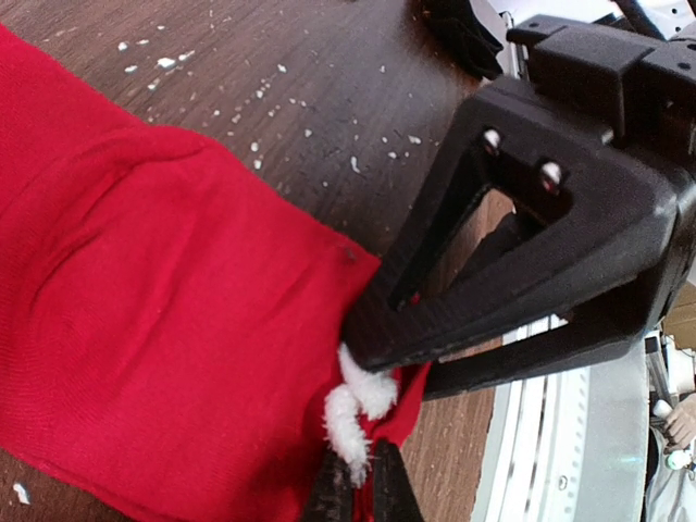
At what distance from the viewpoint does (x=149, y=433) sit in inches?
2.46

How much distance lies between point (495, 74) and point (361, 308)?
0.238 metres

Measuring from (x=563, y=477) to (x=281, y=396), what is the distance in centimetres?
20.9

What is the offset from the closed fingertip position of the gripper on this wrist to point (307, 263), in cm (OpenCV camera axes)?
(-1.5, -5.4, 0.5)

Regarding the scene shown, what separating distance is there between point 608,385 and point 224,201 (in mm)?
364

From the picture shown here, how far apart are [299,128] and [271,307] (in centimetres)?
6.5

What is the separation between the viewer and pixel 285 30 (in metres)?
0.125

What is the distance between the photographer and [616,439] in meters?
0.289

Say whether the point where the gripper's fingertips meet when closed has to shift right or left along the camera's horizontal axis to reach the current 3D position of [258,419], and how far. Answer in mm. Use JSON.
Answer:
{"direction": "left", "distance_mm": 24}

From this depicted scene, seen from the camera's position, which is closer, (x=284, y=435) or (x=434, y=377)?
(x=284, y=435)

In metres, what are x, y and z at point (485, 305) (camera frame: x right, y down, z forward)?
(0.026, 0.007, 0.072)

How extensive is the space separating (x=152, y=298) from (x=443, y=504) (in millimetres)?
125

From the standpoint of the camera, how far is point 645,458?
1.382 feet

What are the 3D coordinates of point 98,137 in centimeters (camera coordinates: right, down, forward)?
(-6.0, -3.1, 6.6)

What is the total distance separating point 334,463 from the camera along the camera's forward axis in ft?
0.258

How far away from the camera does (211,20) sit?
0.104 metres

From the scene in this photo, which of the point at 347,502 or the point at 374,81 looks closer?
the point at 347,502

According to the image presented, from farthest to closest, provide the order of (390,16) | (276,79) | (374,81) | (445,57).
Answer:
(445,57) > (390,16) > (374,81) > (276,79)

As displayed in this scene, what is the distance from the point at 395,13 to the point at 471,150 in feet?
0.536

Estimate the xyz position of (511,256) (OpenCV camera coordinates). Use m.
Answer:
(0.032, -0.003, 0.071)

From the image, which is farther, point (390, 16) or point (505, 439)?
point (390, 16)

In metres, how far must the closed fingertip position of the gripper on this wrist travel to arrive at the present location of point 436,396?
0.030

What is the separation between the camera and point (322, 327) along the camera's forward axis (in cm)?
9.5

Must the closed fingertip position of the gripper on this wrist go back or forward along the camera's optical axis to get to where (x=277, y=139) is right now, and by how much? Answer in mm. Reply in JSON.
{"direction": "forward", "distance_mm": 18}

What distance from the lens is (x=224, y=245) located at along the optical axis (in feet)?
0.273

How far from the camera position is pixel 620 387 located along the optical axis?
322 mm

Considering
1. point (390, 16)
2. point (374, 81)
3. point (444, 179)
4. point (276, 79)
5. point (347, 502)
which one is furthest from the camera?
point (390, 16)
